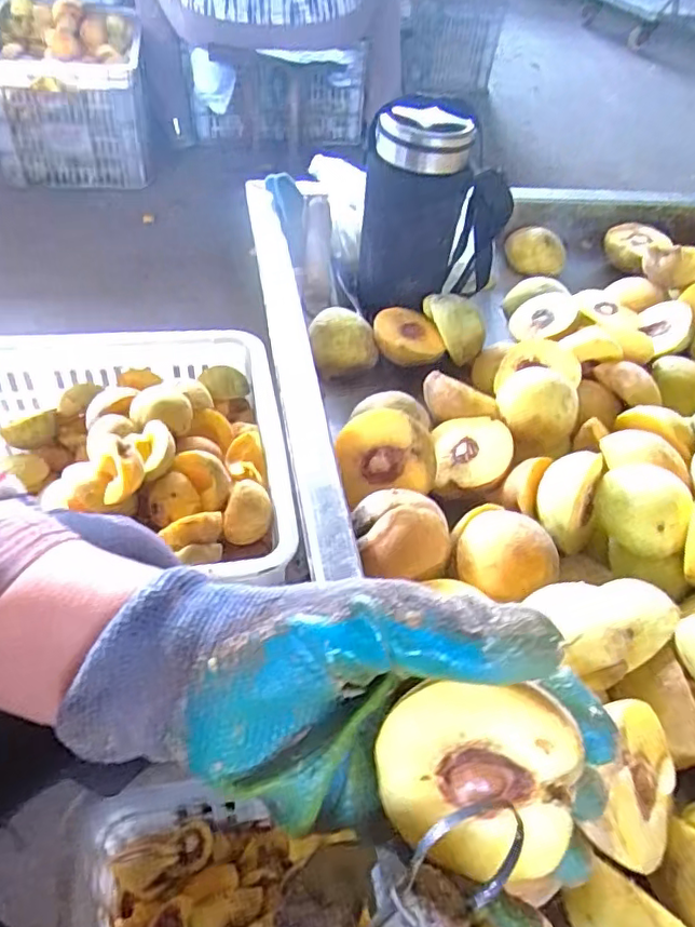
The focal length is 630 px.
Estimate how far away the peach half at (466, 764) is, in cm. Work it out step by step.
Endpoints: (375, 765), (583, 765)
Physical span ≈ 7.0 cm
Span in the image = 583 - 375 = 208 px
Distance = focal length * physical span / span in the image = 630 * 7.0 / 208 = 21.2 cm
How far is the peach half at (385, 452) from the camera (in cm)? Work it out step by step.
Endpoints: (354, 416), (354, 508)
Physical span ≈ 6.3 cm
Span in the image = 508 - 416 = 92 px
Distance = focal length * physical span / span in the image = 630 * 6.3 / 92 = 43.1 cm
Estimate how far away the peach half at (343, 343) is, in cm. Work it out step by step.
Endpoints: (340, 307), (340, 378)
Physical span ≈ 6.1 cm
Span in the image = 378 - 307 = 71 px
Distance = focal length * physical span / span in the image = 630 * 6.1 / 71 = 54.1 cm
